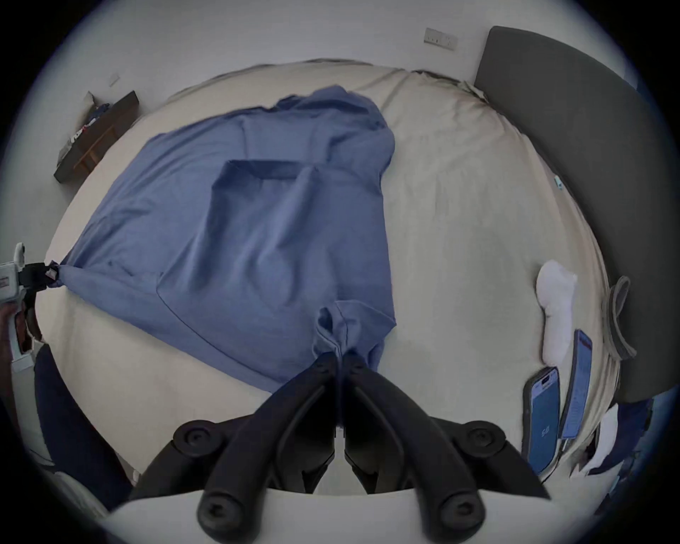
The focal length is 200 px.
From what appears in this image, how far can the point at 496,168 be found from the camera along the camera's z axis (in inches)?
10.68

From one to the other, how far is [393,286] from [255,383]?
14.7 cm

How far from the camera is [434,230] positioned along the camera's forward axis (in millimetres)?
204

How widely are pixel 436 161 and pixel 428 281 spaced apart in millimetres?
204

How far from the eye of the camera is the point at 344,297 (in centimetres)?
16.8

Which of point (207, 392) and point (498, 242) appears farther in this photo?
point (498, 242)

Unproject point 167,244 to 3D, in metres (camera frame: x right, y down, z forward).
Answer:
(-0.213, -0.034, 0.187)

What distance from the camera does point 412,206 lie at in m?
0.21

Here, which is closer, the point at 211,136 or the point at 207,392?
the point at 207,392

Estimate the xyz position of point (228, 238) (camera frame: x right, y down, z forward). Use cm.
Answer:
(-11.5, -3.5, 18.7)

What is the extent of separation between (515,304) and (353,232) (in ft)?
0.67

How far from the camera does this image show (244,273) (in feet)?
0.56

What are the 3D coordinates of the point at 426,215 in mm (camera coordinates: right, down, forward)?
(100, -65, 211)

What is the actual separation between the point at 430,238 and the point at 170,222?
0.32 metres

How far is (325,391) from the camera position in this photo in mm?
78

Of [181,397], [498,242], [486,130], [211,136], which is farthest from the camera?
[486,130]

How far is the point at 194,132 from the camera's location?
0.30 metres

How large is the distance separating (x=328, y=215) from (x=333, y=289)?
80mm

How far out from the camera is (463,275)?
18.4cm

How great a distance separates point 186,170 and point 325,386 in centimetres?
37.0

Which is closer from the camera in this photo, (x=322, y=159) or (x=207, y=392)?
(x=207, y=392)

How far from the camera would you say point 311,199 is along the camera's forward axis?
201 millimetres

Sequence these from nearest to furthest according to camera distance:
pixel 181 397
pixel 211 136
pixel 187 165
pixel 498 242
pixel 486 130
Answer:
pixel 181 397 → pixel 498 242 → pixel 187 165 → pixel 211 136 → pixel 486 130
